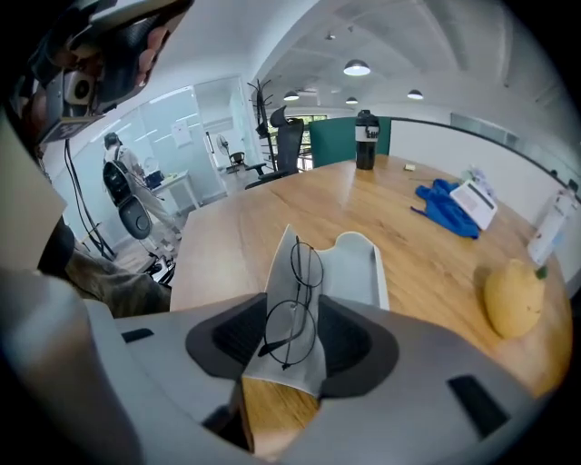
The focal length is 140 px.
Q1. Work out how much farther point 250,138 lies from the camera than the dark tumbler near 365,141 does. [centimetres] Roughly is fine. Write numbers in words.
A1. two hundred twenty-seven centimetres

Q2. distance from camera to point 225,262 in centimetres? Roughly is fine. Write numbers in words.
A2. twenty centimetres

